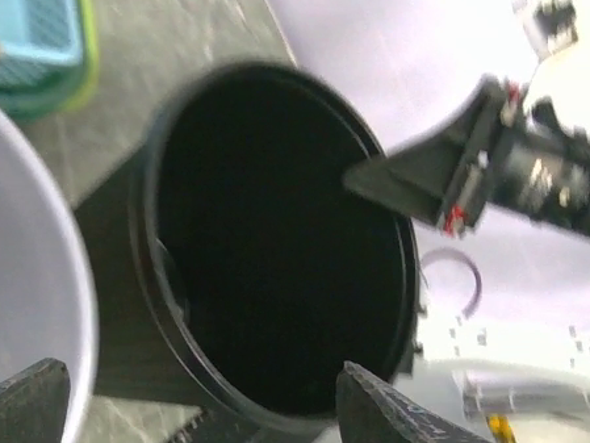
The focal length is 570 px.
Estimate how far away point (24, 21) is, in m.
0.52
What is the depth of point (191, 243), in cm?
53.4
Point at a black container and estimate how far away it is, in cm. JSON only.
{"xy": [258, 267], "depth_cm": 51.1}
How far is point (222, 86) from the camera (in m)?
0.35
